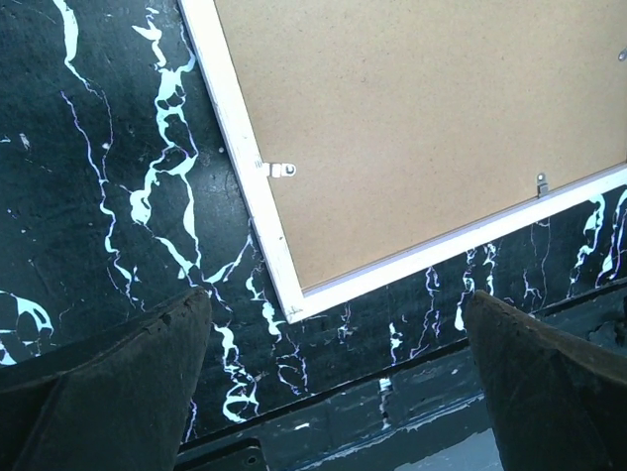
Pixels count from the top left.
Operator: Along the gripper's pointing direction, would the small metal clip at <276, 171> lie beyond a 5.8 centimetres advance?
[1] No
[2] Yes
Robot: [2]
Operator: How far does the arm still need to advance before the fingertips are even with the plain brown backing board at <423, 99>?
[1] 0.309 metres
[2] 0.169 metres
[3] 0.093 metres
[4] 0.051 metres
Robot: [2]
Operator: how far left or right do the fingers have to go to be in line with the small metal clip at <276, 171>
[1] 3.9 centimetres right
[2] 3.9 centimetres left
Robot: [2]
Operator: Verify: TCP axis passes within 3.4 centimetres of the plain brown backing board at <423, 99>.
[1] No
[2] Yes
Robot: [1]
